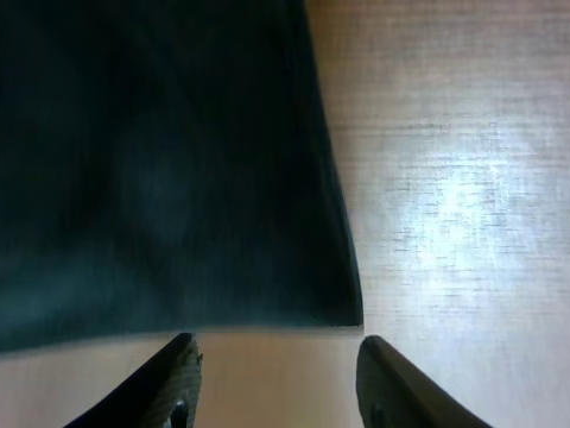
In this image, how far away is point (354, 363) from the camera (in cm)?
13.5

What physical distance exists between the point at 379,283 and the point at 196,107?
0.069 metres

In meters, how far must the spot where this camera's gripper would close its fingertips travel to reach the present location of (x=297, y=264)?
0.023

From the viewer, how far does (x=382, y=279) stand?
110 millimetres

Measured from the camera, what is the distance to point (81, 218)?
9.7 centimetres

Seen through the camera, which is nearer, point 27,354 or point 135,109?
point 135,109

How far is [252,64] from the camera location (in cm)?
7.5

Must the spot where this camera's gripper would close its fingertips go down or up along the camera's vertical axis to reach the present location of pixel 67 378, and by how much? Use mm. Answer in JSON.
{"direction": "down", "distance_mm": 30}

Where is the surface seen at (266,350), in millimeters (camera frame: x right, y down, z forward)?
(-6, 47, 133)

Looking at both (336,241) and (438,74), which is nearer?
(438,74)

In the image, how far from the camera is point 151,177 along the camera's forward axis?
8.9 cm

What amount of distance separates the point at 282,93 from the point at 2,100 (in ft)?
0.195

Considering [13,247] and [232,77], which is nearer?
[232,77]

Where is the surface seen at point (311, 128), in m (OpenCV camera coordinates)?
(0.006, -0.018, 0.082)

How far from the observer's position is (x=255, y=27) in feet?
0.232

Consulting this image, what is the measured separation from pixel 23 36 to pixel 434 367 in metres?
0.149

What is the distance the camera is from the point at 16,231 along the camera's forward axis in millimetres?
100

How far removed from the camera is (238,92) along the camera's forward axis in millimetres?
78

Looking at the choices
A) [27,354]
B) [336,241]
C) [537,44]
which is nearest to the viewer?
[537,44]

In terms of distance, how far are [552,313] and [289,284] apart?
81 mm

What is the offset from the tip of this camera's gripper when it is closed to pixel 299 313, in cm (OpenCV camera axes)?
(0.6, -0.6, 1.8)

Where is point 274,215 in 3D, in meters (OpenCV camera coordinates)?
(-0.002, 0.000, 0.094)

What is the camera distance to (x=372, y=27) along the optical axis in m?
0.072

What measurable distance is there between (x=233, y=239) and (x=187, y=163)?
2.3 cm

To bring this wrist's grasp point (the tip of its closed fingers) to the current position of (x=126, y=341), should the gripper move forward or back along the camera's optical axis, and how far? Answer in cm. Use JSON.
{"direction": "forward", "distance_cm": 3.7}

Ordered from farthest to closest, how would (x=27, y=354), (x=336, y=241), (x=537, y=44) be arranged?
(x=27, y=354) > (x=336, y=241) > (x=537, y=44)
